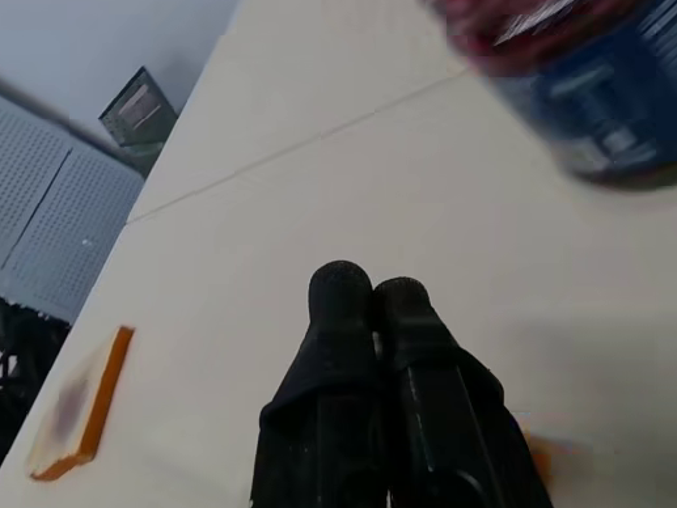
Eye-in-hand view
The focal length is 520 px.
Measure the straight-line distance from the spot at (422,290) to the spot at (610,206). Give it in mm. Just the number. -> 82
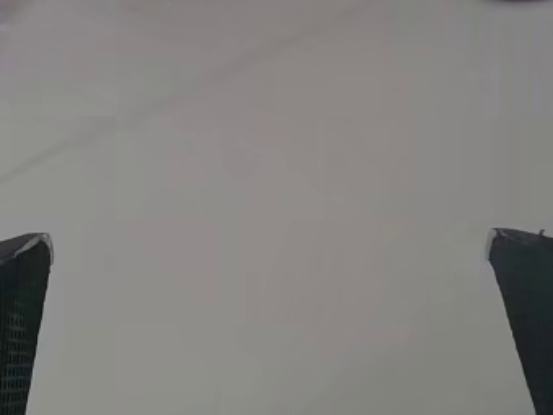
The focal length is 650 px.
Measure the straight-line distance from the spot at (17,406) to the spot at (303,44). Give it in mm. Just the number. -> 282
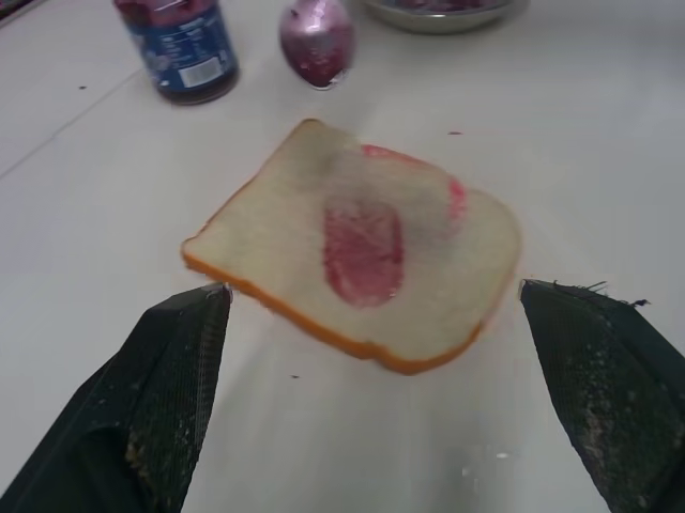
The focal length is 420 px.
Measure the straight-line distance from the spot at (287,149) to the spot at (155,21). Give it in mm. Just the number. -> 100
